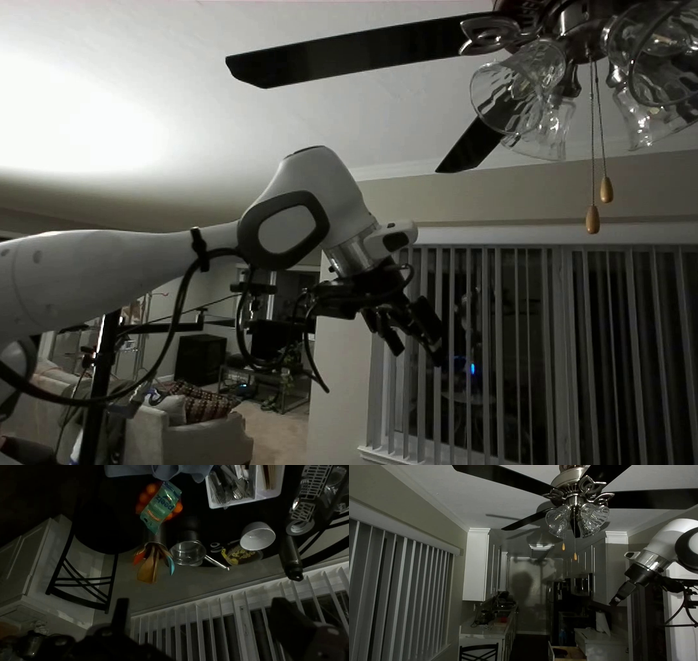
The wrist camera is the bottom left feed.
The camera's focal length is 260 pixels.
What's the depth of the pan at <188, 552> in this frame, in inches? about 58.3 in
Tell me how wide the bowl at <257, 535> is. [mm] about 173 mm
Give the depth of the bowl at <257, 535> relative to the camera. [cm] about 130.1 cm
